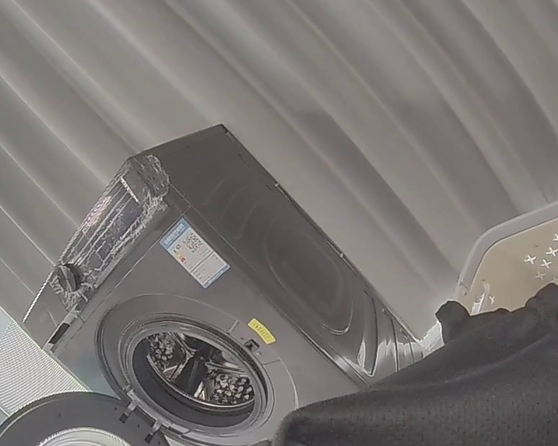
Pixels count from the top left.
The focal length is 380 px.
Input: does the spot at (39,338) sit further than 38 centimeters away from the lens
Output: Yes.
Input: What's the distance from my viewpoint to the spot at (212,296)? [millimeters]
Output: 620 millimeters.
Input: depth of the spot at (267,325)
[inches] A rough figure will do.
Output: 24 inches.
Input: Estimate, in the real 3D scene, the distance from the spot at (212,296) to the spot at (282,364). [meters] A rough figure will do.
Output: 0.18 meters.
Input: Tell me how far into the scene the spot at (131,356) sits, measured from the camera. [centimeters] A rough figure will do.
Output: 74 centimeters.
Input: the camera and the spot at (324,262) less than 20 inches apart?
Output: No.
